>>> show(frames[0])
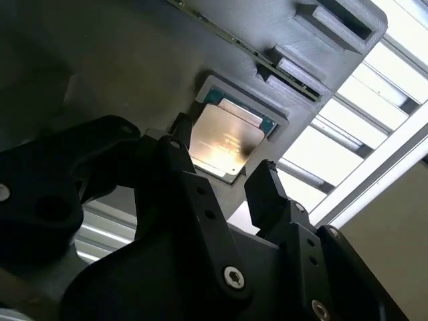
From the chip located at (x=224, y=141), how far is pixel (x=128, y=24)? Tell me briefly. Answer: About 0.085 m, straight-line.
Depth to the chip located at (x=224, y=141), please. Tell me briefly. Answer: That's 0.164 m.
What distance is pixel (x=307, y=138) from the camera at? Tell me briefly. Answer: 0.188 m, roughly.
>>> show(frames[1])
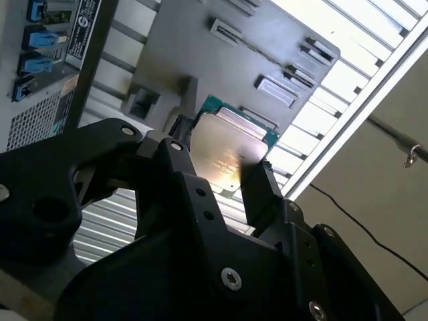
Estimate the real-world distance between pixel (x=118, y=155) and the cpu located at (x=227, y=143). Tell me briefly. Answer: About 0.057 m apart.
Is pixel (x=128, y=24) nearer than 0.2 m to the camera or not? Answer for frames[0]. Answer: Yes
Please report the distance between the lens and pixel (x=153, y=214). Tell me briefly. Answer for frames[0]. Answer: Close to 0.092 m.
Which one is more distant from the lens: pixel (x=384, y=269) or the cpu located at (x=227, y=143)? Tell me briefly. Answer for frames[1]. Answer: My answer is pixel (x=384, y=269).
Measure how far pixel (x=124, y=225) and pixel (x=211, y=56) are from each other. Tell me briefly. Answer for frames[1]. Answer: Around 0.325 m.
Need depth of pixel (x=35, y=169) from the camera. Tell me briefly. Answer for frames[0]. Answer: About 0.068 m from the camera.
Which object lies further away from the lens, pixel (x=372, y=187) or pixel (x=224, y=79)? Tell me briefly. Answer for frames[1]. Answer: Pixel (x=372, y=187).
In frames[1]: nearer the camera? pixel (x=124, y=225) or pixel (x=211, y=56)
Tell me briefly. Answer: Pixel (x=211, y=56), I think.
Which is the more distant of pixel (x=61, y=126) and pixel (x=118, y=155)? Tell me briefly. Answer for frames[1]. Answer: Pixel (x=61, y=126) sits farther back.
